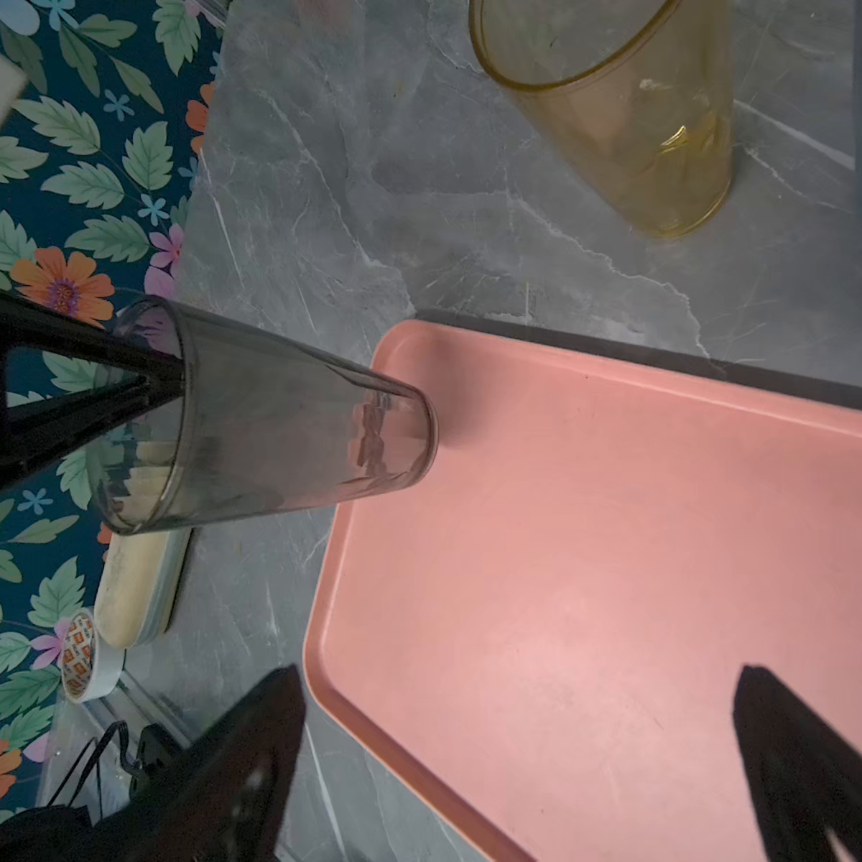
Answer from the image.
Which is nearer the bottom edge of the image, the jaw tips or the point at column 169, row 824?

The point at column 169, row 824.

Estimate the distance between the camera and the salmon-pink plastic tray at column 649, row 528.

255 mm.

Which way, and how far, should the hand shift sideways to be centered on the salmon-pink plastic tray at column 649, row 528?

Right by 74 mm.

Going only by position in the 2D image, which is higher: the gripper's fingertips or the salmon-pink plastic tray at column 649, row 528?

The salmon-pink plastic tray at column 649, row 528.

